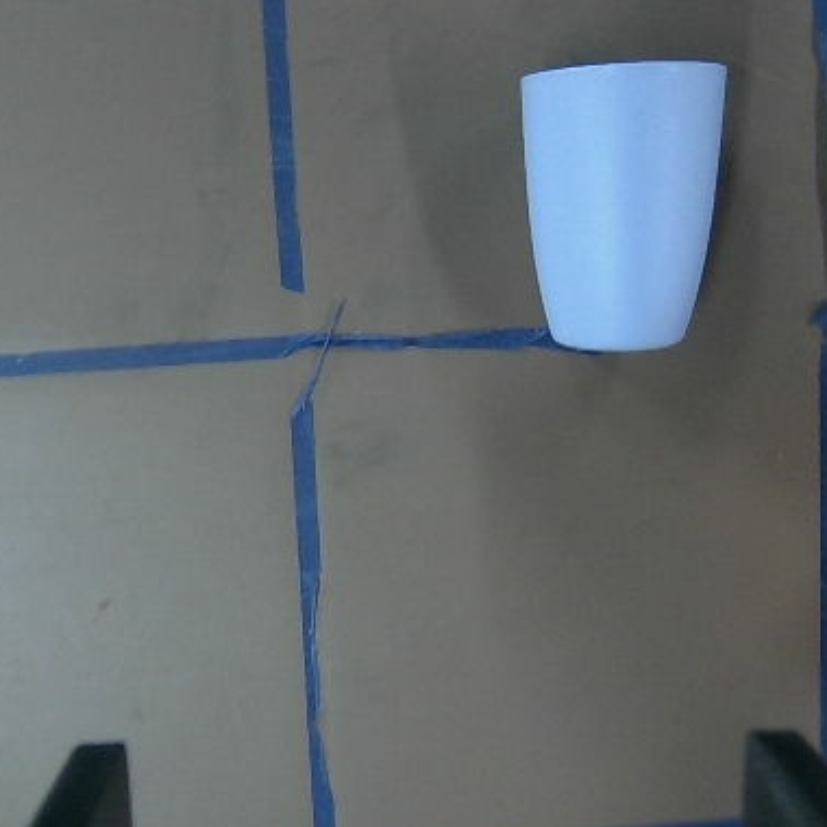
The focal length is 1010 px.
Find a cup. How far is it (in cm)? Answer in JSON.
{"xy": [623, 138], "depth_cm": 37.1}
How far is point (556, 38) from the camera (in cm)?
43.5
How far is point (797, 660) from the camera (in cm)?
46.8
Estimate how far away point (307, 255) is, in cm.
44.0
